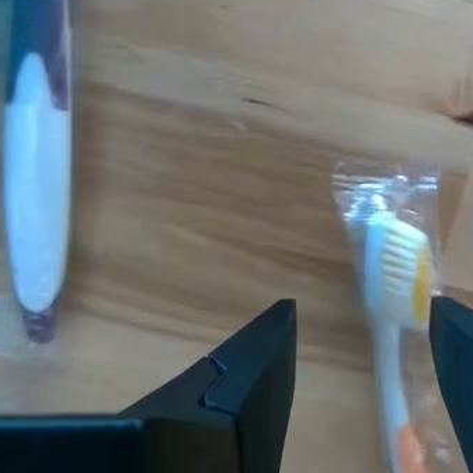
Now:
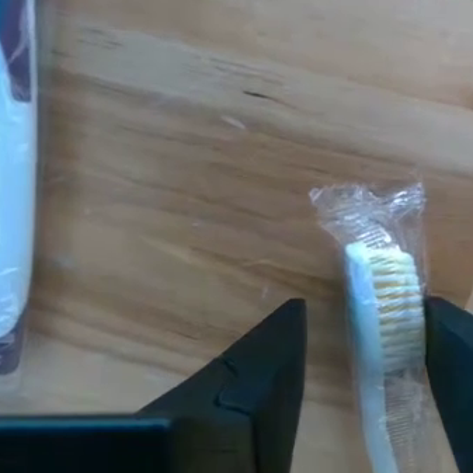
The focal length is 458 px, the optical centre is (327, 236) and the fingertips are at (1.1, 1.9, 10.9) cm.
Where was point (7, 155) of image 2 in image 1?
[48, 156]
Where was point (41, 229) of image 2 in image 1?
[75, 219]
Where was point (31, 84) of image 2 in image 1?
[67, 95]
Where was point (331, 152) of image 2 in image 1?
[321, 150]
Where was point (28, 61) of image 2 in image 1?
[65, 75]
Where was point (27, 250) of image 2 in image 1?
[64, 237]
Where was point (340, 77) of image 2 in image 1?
[326, 87]
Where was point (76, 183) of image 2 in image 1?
[102, 178]
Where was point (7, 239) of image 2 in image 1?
[48, 228]
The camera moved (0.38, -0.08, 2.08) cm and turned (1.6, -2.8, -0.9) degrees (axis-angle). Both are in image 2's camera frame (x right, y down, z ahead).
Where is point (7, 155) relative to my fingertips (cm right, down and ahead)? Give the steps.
Match in image 1: (48, 156)
Lens distortion: small
Corrected for the turn = (48, 156) rotated by (-1.6, 2.8, 0.9) degrees = (80, 167)
Shift in x = 80 - 7 = 73 px
Pixels from centre = 80 - 327 = -247 px
Depth = (focal length × move right - pixels from centre × move ahead) / shift = (458 × 0.38 - (-247) × 2.08) / 73 = (174.04 - (-513.76)) / 73 = 687.8 / 73 = 9.4 cm
Right of the camera = (x - centre x) × depth / focal length = (7 - 327) × 9.4 / 458 = -6.6 cm
Down from the camera = (y - centre y) × depth / focal length = (155 - 236) × 9.4 / 458 = -1.7 cm
Offset = (right, down, depth) - fingertips = (-6.6, -1.7, 9.4) - (1.1, 1.9, 10.9) = (-7.7, -3.6, -1.5) cm
Would closing now pinch that exact spot? no
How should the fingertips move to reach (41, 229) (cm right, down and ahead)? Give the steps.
Match in image 1: (75, 219)
Lens distortion: small
Corrected for the turn = (75, 219) rotated by (-1.6, 2.8, 0.9) degrees = (104, 228)
Shift in x = 104 - 41 = 63 px
Pixels from centre = 104 - 327 = -223 px
Depth = (focal length × move right - pixels from centre × move ahead) / shift = (458 × 0.38 - (-223) × 2.08) / 63 = (174.04 - (-463.84)) / 63 = 637.88 / 63 = 10.1 cm
Right of the camera = (x - centre x) × depth / focal length = (41 - 327) × 10.1 / 458 = -6.3 cm
Down from the camera = (y - centre y) × depth / focal length = (229 - 236) × 10.1 / 458 = -0.2 cm
Offset = (right, down, depth) - fingertips = (-6.3, -0.2, 10.1) - (1.1, 1.9, 10.9) = (-7.4, -2.1, -0.8) cm
Would closing now pinch that exact spot? no
